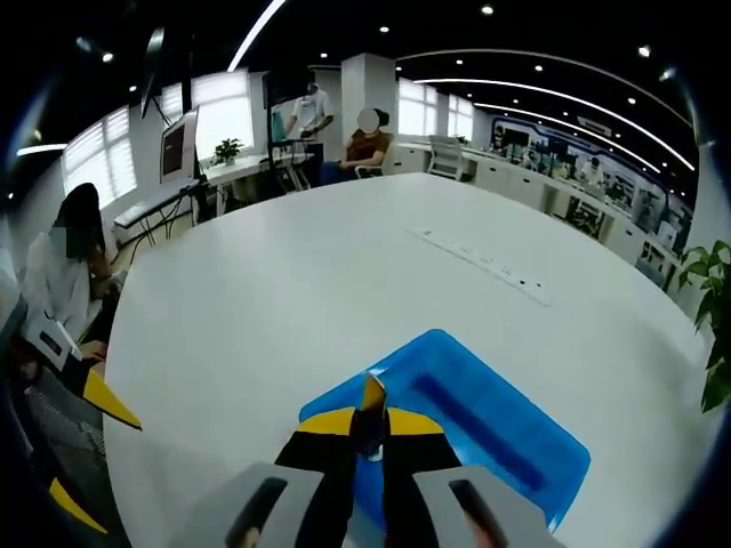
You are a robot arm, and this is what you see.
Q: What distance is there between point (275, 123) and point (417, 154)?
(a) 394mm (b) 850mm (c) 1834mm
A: c
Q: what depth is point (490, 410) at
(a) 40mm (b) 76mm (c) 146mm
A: c
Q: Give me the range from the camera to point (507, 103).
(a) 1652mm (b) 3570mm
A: b
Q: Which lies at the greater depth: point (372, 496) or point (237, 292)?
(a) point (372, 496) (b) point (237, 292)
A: b
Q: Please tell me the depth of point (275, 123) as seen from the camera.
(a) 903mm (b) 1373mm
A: b
